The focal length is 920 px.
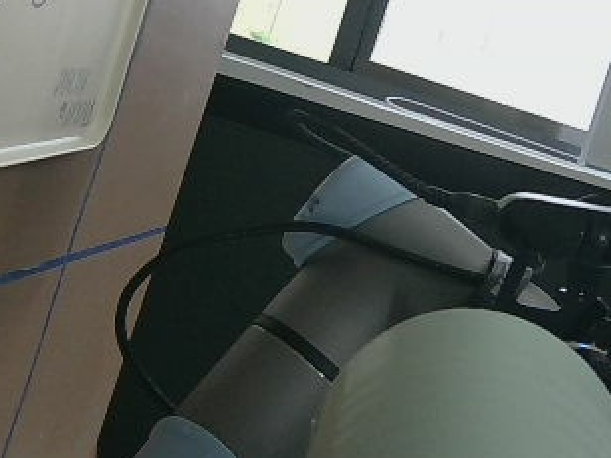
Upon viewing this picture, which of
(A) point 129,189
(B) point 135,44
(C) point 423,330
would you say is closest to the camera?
(C) point 423,330

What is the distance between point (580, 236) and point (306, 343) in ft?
0.467

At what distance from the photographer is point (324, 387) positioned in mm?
454

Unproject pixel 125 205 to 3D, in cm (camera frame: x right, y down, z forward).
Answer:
(-20.8, -2.9, 110.2)

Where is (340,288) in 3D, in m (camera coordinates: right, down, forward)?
(0.018, 0.030, 0.476)

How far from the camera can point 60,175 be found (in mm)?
850

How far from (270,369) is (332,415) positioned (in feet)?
0.819

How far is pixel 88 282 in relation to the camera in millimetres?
1055

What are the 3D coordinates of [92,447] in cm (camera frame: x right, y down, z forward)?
(-29.9, 30.7, 136.8)

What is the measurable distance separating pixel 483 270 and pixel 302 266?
101mm

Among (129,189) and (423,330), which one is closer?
(423,330)

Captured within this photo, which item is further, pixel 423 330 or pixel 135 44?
pixel 135 44

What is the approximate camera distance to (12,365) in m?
0.906

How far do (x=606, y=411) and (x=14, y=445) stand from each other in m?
0.895

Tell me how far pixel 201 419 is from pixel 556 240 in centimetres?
18.5

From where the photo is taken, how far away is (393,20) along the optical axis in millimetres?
2644

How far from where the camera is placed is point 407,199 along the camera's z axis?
497mm

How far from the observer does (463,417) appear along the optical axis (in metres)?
0.183

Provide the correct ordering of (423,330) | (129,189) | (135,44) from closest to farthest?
(423,330), (135,44), (129,189)

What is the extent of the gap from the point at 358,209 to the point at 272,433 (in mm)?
127

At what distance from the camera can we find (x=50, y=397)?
1.063 metres

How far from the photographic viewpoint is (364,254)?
1.598 ft
